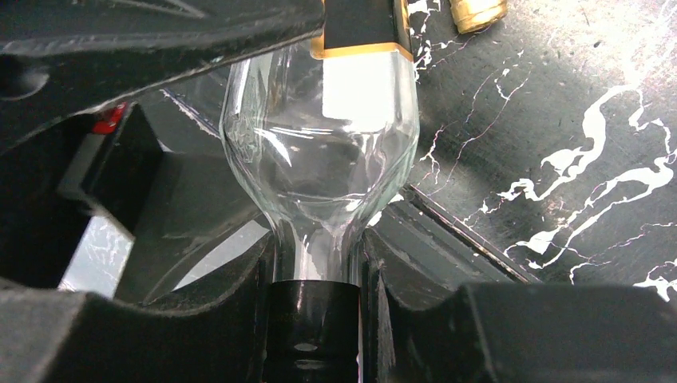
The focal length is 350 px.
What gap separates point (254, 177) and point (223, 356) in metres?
0.06

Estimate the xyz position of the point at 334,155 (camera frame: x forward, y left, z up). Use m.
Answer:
(0.107, 0.001, 0.012)

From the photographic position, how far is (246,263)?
0.10m

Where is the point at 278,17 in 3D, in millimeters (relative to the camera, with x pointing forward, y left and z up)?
(94, 17, 49)

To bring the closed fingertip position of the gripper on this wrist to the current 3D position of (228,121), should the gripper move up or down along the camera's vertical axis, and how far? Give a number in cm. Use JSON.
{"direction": "up", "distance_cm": 4.2}

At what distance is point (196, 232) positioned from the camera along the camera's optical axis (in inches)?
6.38

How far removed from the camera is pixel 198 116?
0.34 meters

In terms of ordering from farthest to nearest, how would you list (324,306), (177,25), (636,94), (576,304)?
(636,94)
(324,306)
(177,25)
(576,304)

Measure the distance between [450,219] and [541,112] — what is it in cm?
9.8

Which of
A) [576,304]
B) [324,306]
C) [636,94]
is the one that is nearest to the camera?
[576,304]

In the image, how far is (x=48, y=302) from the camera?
32mm

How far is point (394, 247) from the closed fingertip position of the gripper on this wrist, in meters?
0.17

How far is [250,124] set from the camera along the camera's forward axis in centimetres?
10.9

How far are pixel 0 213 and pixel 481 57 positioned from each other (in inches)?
9.82

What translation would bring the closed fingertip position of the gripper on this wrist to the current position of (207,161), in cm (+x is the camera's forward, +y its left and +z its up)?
(3.1, 6.1, 3.5)

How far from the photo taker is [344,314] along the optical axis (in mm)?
103

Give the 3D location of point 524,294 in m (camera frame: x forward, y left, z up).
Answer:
(0.034, -0.018, -0.010)

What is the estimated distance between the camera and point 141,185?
15.6 centimetres

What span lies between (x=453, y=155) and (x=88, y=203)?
0.730 ft

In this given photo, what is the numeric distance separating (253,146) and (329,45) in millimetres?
40

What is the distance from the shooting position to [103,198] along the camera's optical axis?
0.13 metres

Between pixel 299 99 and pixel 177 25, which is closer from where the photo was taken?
pixel 177 25

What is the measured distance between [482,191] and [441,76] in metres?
0.09

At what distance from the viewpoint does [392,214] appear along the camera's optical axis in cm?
29.4

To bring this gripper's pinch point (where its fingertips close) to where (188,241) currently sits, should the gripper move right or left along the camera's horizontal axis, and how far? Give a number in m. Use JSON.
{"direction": "left", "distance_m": 0.062}

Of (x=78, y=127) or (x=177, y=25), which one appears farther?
(x=78, y=127)
